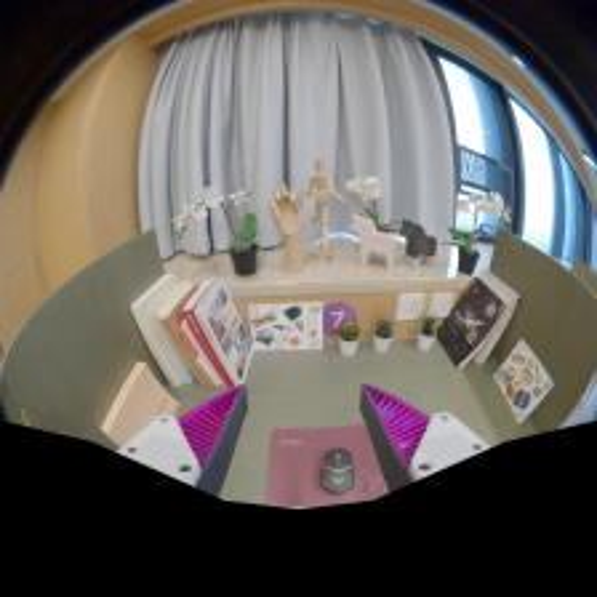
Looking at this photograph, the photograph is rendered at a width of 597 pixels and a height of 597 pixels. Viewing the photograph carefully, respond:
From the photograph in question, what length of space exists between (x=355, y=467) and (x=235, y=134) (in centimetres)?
117.5

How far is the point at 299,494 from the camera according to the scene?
316mm

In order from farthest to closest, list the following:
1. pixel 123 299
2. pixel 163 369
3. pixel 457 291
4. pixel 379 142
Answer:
pixel 379 142
pixel 457 291
pixel 163 369
pixel 123 299

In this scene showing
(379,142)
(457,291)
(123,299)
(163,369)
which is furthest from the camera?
(379,142)

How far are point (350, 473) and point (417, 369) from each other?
1.242ft

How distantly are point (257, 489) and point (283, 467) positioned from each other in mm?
74

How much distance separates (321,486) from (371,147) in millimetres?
1090

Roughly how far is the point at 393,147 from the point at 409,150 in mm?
75

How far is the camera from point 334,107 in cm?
69.9

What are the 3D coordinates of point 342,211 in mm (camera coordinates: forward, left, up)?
(937, -184, 366)

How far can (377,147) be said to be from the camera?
2.460 ft

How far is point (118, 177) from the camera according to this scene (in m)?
0.626

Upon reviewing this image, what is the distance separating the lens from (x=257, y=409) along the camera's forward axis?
1.677 ft

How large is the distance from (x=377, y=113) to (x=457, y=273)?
0.692m

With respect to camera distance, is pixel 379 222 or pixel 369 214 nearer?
pixel 369 214

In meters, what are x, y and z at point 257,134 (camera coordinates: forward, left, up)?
(0.702, 0.156, 0.607)

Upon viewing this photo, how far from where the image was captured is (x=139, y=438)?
2.75 inches

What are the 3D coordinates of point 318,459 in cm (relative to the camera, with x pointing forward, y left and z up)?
(38.7, -3.9, -32.8)

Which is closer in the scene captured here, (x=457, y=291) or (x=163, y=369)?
(x=163, y=369)

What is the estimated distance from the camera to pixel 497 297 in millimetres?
481

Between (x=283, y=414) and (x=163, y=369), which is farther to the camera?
(x=163, y=369)

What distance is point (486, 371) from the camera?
0.514 metres

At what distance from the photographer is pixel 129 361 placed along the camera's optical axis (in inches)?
16.34
